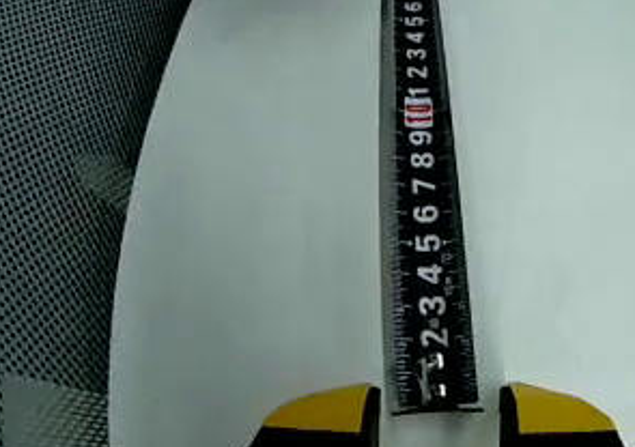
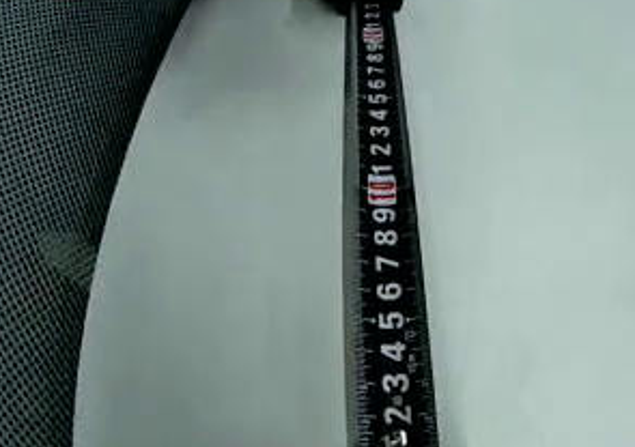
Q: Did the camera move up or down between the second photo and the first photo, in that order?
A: down
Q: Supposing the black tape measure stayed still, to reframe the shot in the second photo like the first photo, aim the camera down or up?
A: down
